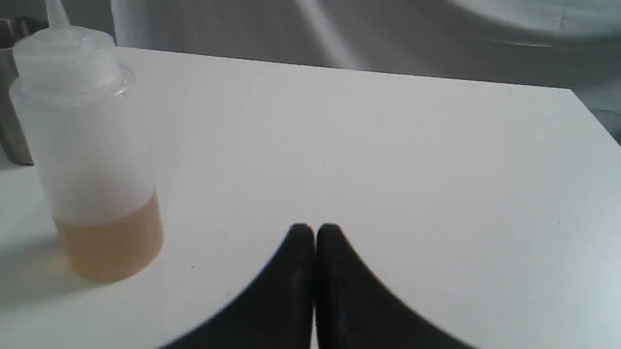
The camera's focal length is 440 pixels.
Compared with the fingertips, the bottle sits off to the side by 13.4 centimetres to the left.
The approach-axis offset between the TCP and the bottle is 15.1 centimetres.
